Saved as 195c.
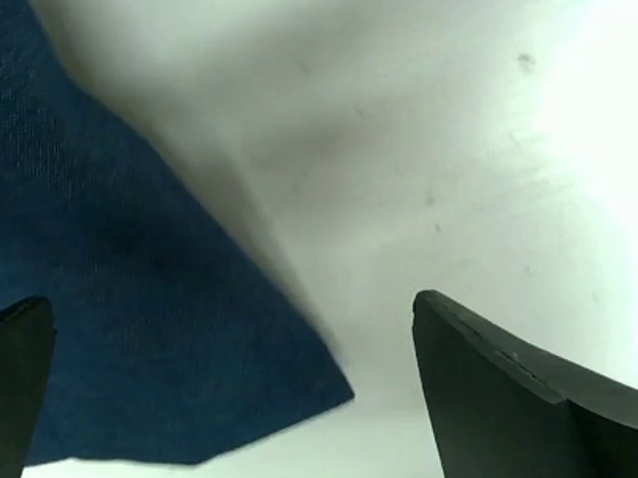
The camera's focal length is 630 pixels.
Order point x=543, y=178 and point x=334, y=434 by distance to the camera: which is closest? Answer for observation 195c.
point x=543, y=178
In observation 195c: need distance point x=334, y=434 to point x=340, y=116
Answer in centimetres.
12.6 cm
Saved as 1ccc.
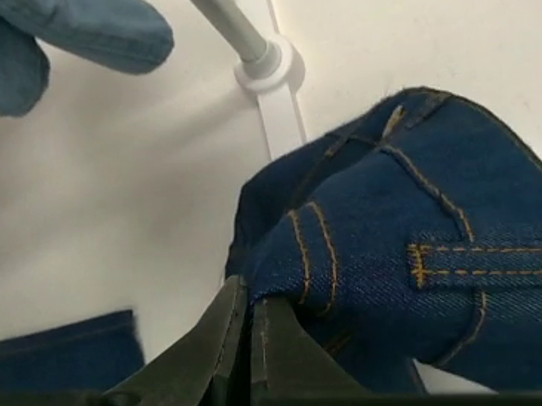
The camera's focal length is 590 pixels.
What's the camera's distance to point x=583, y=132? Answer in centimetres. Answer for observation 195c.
17.2 cm
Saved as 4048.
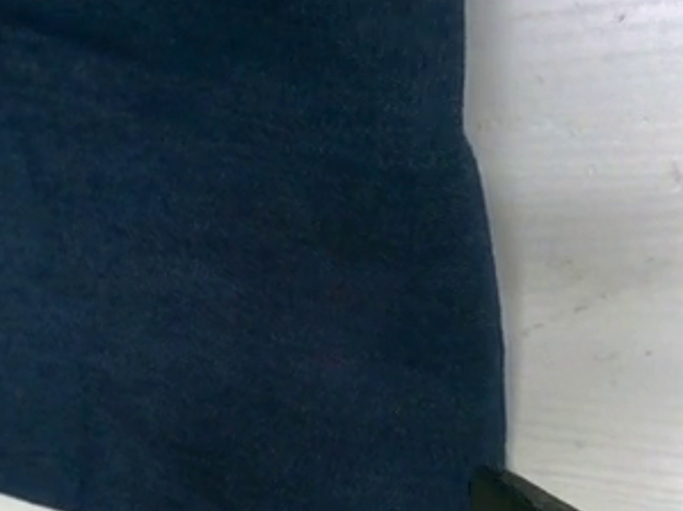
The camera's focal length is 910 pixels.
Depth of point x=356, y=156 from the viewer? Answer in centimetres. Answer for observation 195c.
18.3 cm
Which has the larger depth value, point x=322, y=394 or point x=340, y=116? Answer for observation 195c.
point x=322, y=394
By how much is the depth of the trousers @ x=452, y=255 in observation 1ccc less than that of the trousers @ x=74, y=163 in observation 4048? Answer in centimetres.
8.4 cm
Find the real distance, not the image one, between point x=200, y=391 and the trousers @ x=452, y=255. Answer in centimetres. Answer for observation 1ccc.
8.6 cm
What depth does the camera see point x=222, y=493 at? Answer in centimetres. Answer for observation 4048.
23.3 cm
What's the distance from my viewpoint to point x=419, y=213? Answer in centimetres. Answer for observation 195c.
19.0 cm
